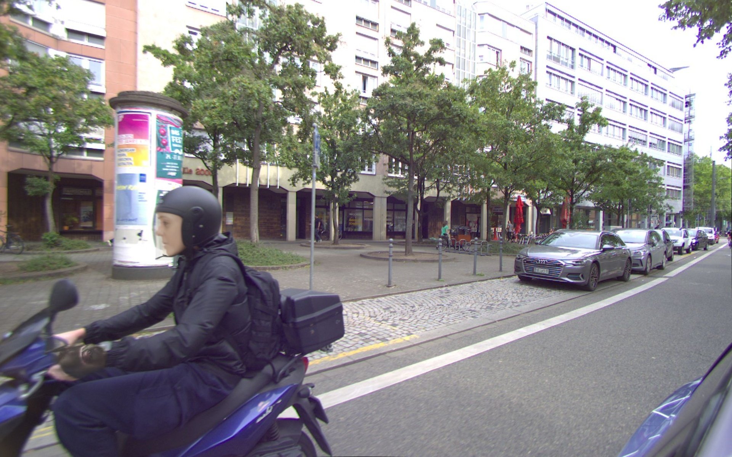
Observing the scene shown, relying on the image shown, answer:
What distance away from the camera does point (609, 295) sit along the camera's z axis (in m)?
8.56

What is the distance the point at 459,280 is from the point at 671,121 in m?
62.7

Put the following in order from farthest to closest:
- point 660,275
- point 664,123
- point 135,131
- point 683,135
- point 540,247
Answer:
point 683,135 > point 664,123 > point 660,275 > point 540,247 > point 135,131

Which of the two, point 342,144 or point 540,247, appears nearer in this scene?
point 540,247

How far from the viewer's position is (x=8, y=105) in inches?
331

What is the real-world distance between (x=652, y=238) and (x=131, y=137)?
1648 centimetres

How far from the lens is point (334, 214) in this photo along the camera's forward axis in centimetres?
2582

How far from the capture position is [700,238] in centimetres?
2822

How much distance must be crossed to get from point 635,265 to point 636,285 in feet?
6.13

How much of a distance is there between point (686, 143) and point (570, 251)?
65893 millimetres

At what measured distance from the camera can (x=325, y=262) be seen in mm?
12778

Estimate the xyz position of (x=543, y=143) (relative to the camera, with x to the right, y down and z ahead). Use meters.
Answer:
(8.73, -3.70, 18.08)

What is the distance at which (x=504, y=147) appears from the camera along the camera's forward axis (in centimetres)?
1788

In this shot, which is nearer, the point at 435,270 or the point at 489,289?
the point at 489,289

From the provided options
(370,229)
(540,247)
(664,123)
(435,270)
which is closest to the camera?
(540,247)

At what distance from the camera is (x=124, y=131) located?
8520mm

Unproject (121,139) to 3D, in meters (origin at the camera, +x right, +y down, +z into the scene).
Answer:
(-5.44, -1.86, 8.59)

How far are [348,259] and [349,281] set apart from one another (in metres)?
4.78

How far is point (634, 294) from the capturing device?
8.80 meters

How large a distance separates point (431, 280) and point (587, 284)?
3.79 m

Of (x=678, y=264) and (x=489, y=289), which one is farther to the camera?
(x=678, y=264)

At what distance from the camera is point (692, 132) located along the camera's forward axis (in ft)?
189

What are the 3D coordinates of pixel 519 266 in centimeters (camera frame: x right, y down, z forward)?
(421, 108, 1007)
